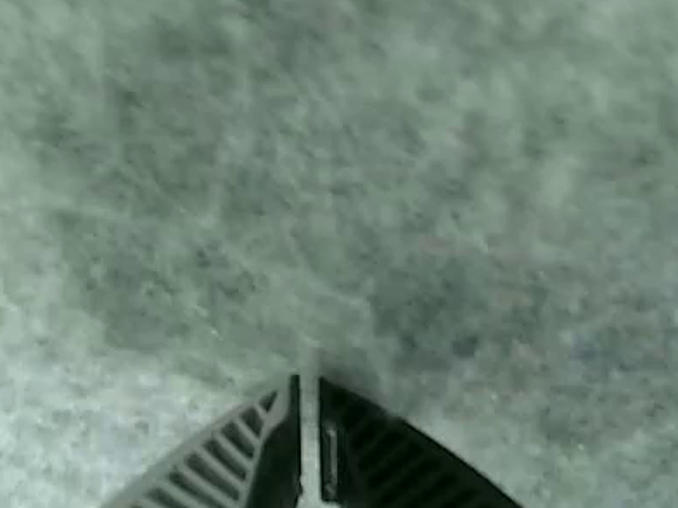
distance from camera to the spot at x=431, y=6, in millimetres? approx. 99 millimetres
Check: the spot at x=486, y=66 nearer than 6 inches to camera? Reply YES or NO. YES
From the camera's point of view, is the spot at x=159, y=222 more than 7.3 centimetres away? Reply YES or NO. YES
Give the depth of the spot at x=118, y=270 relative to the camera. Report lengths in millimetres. approx. 113 millimetres
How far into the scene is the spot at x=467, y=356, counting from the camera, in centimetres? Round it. approx. 12 centimetres
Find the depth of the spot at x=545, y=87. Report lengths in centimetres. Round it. approx. 10 centimetres
